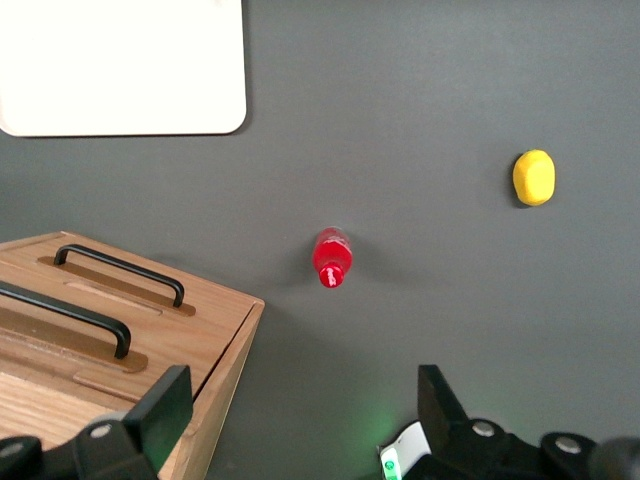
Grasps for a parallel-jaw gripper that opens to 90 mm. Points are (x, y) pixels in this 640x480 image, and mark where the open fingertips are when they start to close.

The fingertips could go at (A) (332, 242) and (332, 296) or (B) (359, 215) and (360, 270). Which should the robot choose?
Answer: A

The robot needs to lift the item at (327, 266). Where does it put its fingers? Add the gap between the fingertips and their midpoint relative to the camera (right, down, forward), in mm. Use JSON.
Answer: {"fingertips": [[309, 266], [354, 267]], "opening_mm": 54, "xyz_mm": [8, 31, 456]}

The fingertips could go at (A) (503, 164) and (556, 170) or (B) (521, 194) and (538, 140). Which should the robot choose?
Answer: A

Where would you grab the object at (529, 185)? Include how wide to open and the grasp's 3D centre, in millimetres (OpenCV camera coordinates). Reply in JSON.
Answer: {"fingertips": [[500, 177], [557, 178]], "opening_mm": 86, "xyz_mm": [308, -94, 578]}

